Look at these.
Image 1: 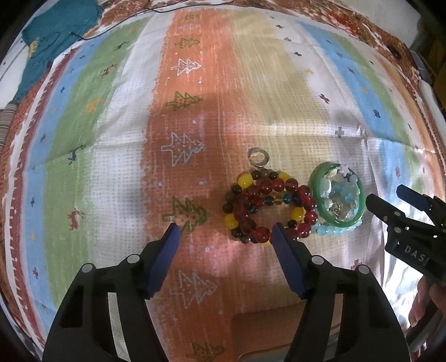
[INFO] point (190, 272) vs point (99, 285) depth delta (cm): 8.3
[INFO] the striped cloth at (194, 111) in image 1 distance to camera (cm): 17.5
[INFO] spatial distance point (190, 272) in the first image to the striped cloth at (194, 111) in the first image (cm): 16.4
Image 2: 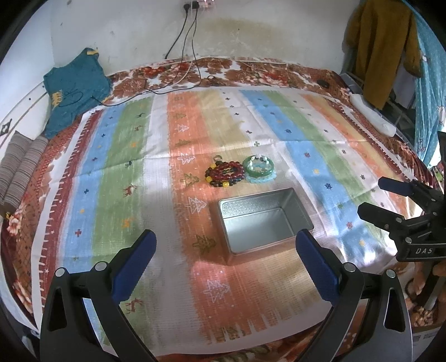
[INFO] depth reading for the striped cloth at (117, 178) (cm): 34.8
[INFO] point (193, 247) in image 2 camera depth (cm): 27.0
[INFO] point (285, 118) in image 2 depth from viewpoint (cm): 56.9
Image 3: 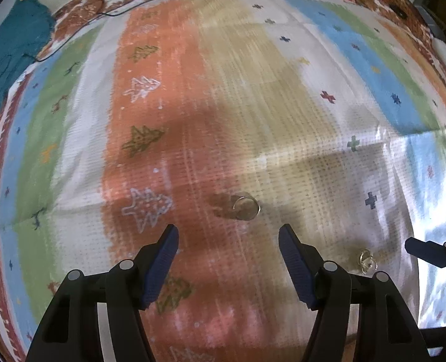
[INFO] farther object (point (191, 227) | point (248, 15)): point (248, 15)
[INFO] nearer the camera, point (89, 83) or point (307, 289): point (307, 289)
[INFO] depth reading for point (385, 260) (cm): 12.2
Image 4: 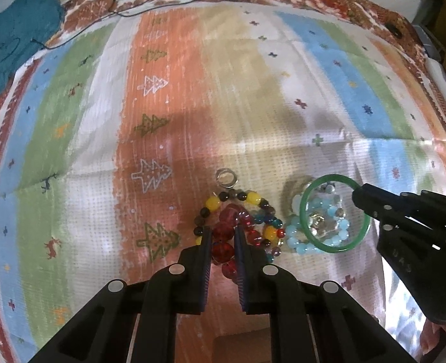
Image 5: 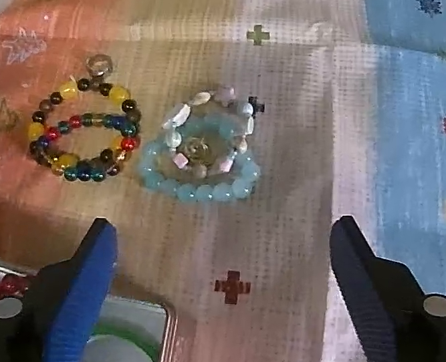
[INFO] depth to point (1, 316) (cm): 7.7
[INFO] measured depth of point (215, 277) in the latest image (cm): 23.2
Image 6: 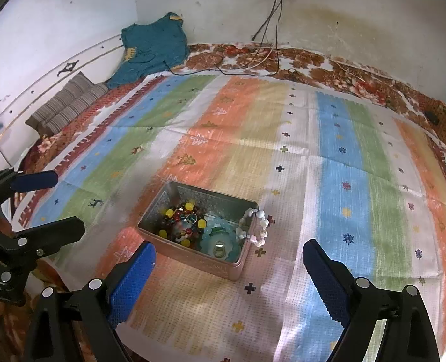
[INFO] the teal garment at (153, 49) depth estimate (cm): 82.1
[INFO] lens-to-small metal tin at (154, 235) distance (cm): 22.4
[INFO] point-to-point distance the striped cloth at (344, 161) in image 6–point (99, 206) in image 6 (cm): 52.1
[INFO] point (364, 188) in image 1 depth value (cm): 16.7
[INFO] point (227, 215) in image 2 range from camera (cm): 30.6
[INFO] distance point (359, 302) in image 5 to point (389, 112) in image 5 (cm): 18.9
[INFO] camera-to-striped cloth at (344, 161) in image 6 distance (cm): 37.5
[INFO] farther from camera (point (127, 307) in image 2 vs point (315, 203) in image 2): point (315, 203) in image 2
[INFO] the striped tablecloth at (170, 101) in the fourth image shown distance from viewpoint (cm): 22.6
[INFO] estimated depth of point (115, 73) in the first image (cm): 18.7
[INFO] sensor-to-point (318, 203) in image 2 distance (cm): 34.8
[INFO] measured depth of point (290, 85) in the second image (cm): 80.9
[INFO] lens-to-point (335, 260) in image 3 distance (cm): 12.9
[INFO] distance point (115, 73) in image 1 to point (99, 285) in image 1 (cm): 28.4
